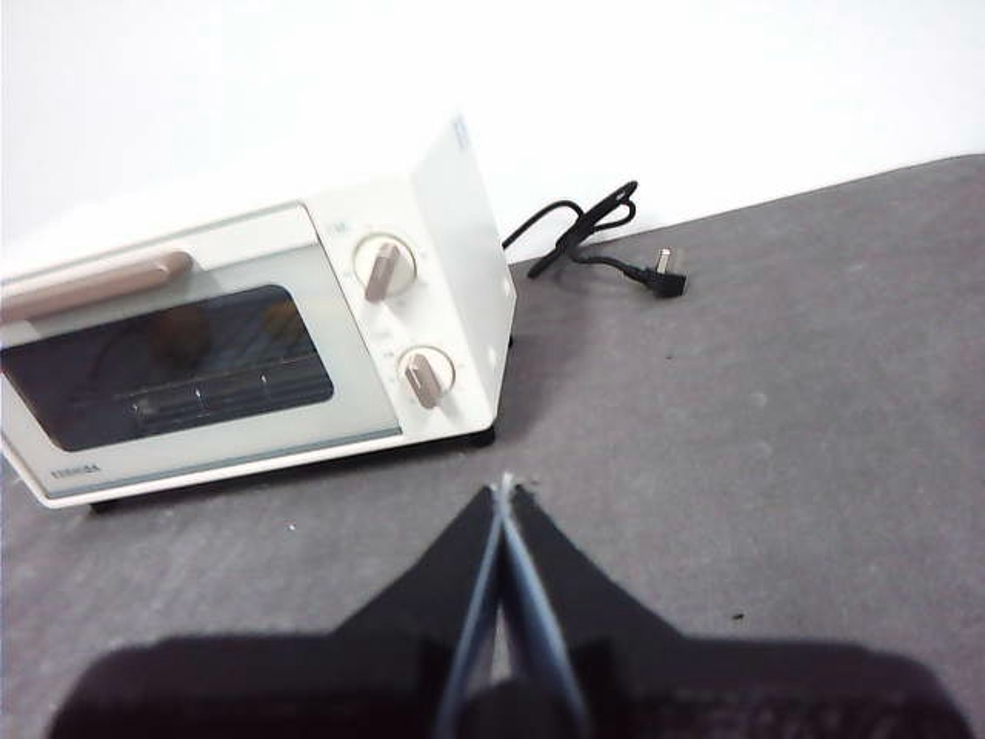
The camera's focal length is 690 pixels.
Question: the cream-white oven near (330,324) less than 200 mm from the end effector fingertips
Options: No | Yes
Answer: No

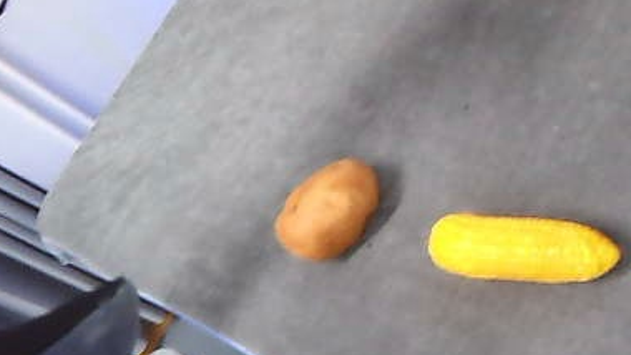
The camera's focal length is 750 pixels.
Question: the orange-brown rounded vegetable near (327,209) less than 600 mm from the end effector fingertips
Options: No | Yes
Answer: Yes

